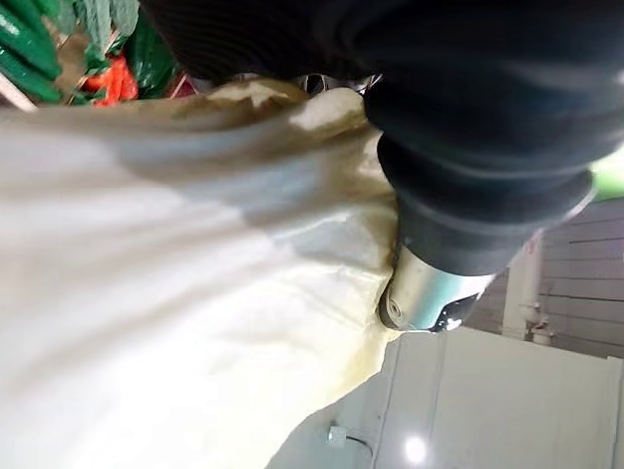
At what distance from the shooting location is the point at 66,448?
7.1 centimetres

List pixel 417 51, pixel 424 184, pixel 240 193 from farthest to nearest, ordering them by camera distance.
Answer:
1. pixel 240 193
2. pixel 424 184
3. pixel 417 51

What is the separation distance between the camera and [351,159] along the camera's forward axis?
10.5 centimetres

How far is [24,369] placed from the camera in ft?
0.226

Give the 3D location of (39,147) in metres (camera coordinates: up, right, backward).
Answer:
(0.023, -0.072, -0.083)

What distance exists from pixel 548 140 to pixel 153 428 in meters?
0.121

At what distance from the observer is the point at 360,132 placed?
10.6cm

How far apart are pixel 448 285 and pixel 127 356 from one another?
0.095 metres

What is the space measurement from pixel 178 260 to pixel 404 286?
0.074m

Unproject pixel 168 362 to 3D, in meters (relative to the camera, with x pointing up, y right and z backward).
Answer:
(-0.037, -0.041, -0.088)

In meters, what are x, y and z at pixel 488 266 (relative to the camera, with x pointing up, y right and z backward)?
(-0.010, 0.053, -0.088)

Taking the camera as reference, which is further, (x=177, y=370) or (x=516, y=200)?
(x=177, y=370)

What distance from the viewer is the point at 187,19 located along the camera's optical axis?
0.087 m

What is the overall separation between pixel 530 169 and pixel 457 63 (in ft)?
0.079

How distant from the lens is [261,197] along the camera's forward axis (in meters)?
0.101

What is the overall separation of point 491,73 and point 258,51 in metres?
0.064

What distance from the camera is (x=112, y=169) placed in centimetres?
9.3

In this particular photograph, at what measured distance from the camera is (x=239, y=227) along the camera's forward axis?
0.097 meters

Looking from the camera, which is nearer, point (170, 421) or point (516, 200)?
point (516, 200)

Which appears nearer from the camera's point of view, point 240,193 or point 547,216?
point 547,216

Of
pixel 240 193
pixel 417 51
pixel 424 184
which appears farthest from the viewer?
pixel 240 193

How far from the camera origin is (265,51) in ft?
0.283

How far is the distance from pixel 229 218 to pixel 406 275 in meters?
0.062
